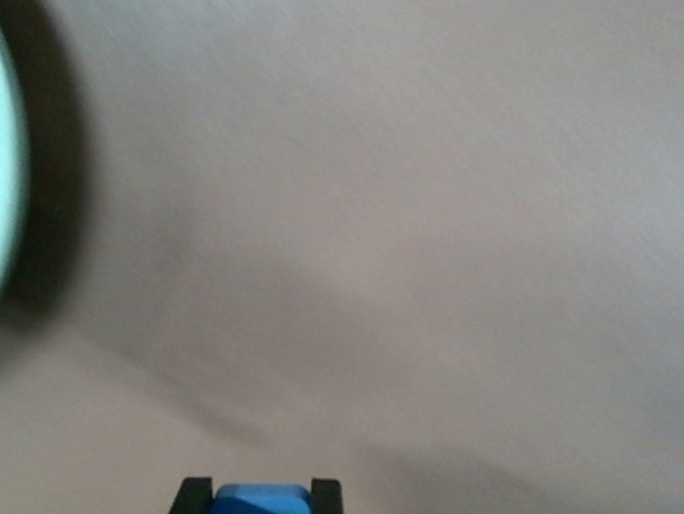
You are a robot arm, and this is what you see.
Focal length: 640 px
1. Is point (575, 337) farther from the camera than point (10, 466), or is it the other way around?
That's point (10, 466).
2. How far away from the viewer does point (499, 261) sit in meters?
0.21 m.
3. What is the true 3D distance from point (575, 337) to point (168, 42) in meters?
Around 0.16 m.
